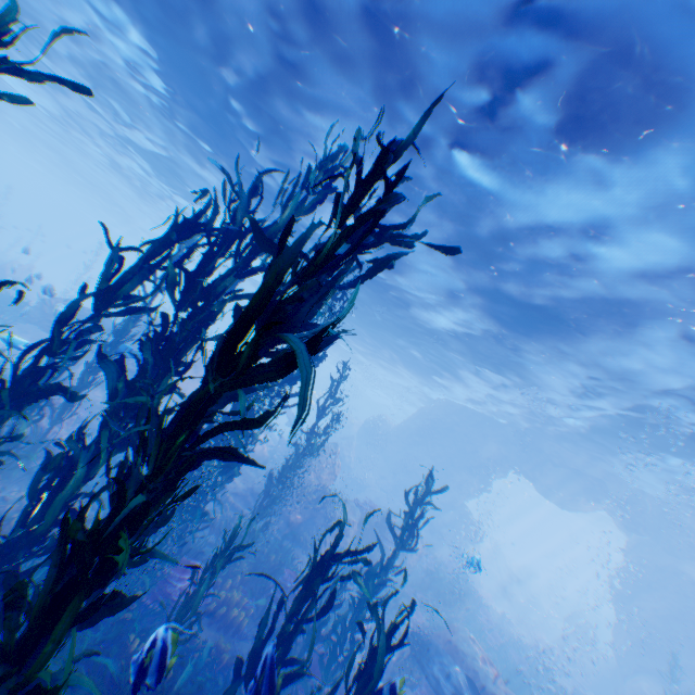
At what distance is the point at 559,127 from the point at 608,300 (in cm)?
539

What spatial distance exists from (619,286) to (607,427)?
11.8 meters

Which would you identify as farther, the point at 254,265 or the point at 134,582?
the point at 254,265

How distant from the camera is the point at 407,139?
2.13m

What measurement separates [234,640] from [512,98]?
13.1 m

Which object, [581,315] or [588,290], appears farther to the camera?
[581,315]

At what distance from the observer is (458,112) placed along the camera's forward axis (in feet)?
24.1

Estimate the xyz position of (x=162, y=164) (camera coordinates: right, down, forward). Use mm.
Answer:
(-10981, -10852, 20609)

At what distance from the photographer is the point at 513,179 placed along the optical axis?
803 cm

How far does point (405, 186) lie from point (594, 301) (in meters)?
6.42

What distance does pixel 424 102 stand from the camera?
760cm

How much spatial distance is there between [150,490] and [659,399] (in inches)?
641

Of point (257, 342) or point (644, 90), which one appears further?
point (644, 90)

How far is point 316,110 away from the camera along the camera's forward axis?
31.6 ft

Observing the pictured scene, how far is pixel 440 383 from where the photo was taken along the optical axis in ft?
96.5

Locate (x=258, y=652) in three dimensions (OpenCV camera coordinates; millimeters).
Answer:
(-1095, 3770, 4301)

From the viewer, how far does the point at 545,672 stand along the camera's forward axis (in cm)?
1856

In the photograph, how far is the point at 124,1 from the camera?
33.3 feet

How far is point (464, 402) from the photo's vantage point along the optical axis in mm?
30422

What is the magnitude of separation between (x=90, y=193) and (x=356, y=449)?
160 feet

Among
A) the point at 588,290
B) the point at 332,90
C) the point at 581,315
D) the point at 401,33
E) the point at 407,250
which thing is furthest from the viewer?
the point at 407,250

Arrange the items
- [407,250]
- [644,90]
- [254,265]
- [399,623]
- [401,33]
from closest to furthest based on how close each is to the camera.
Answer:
[399,623] < [644,90] < [401,33] < [407,250] < [254,265]

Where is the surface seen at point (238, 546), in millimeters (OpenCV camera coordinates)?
(-1715, 3132, 5461)
